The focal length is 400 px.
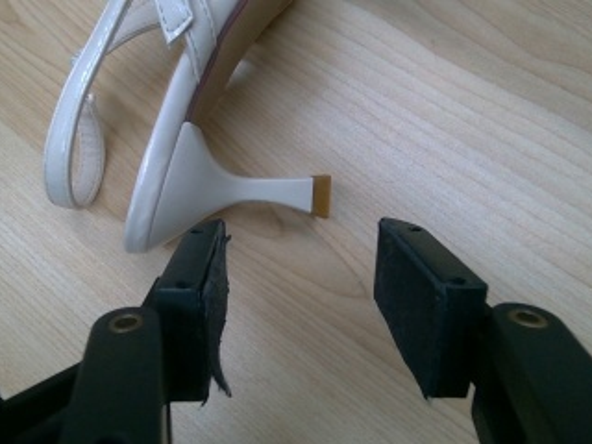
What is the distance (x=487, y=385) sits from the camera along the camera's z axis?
2.82 inches

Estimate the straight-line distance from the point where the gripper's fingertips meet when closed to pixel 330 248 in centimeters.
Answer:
4.9

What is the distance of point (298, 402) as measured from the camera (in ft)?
0.50

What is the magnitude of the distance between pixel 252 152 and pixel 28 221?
9.8 cm

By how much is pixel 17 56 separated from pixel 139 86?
0.06 metres

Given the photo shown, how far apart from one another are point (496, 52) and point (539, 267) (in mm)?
90

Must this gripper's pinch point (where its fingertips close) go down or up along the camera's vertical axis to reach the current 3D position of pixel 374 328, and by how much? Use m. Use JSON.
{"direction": "down", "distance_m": 0.034}

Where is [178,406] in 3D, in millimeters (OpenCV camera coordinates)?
(-45, 71, 151)

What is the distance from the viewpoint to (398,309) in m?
0.09

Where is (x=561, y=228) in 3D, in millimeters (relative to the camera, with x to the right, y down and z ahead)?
(103, 3, 163)

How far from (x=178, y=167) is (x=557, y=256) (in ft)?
0.48

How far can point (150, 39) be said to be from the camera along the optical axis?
0.17m

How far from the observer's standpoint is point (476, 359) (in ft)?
0.25

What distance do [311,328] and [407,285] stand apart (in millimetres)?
75

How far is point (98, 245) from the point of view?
16.0 centimetres

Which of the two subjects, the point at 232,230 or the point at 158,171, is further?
the point at 232,230

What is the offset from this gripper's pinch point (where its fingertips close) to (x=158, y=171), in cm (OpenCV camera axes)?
(-4.2, -2.2, 0.4)

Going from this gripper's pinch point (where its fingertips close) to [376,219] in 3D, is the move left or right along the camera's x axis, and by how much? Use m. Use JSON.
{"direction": "right", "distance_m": 0.030}

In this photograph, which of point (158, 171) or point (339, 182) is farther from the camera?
point (339, 182)

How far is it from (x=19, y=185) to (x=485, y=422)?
184mm

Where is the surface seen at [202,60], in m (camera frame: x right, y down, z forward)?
(-0.027, -0.047, 0.115)

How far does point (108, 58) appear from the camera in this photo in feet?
0.57

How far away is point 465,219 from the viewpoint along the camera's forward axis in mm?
163

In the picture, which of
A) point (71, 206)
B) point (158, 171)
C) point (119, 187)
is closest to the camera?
point (158, 171)

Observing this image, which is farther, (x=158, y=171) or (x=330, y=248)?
(x=330, y=248)

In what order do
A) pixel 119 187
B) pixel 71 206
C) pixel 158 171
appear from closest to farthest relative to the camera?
pixel 158 171 → pixel 71 206 → pixel 119 187

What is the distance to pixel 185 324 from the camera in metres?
0.07
